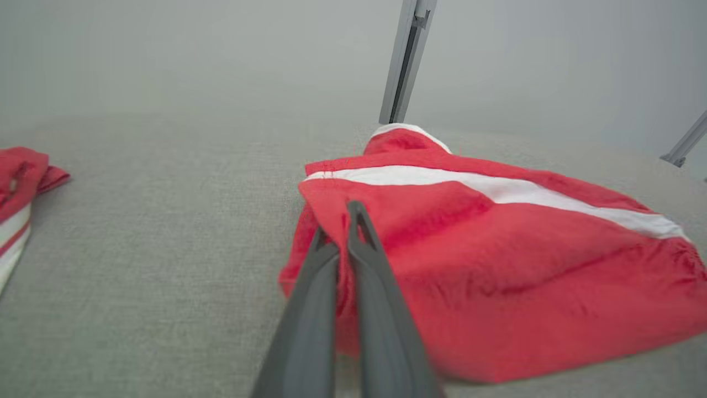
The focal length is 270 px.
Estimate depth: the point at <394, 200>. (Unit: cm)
Close to 17 centimetres.
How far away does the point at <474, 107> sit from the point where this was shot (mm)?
It's about 715 millimetres away.
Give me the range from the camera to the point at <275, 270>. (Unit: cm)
18 centimetres, roughly.
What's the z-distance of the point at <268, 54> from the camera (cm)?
The point at <268, 54> sits about 58 centimetres away.
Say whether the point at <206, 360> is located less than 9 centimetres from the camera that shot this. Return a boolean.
false
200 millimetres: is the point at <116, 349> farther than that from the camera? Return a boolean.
false
